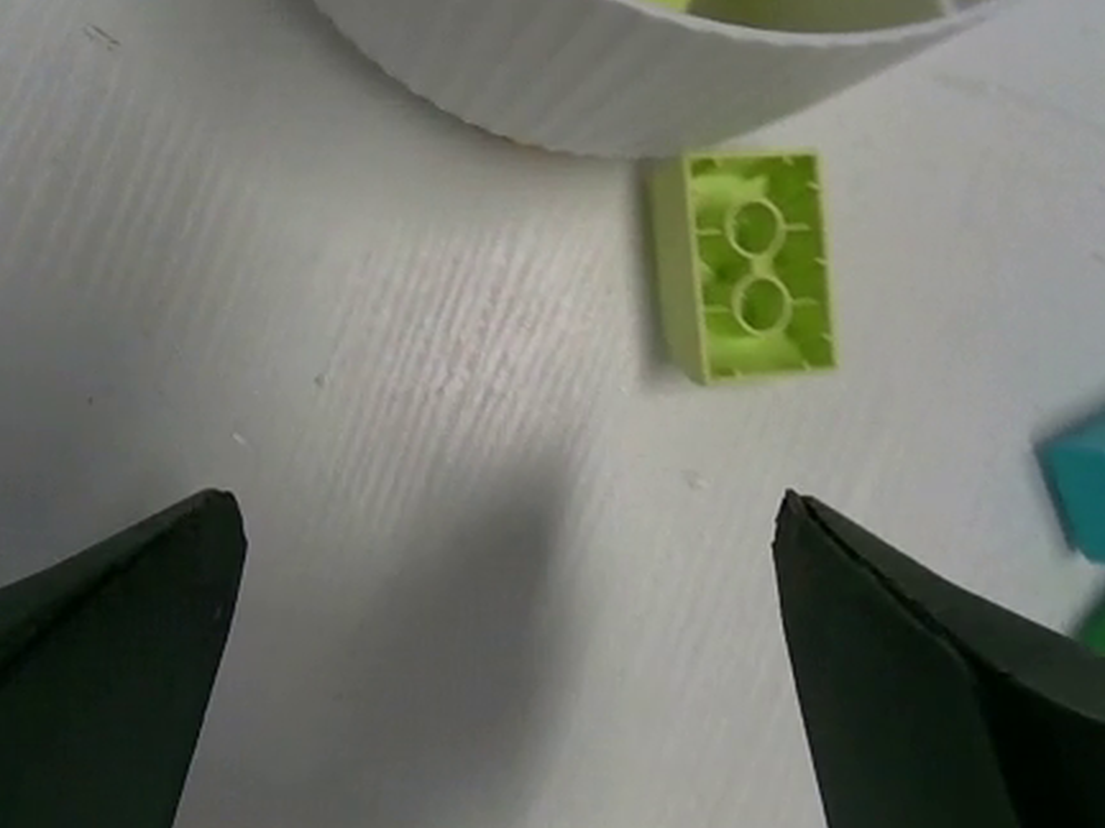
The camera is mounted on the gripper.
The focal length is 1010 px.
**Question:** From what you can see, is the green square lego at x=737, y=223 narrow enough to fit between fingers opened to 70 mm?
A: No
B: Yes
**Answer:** B: Yes

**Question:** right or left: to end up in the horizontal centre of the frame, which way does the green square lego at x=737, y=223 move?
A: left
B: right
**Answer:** A: left

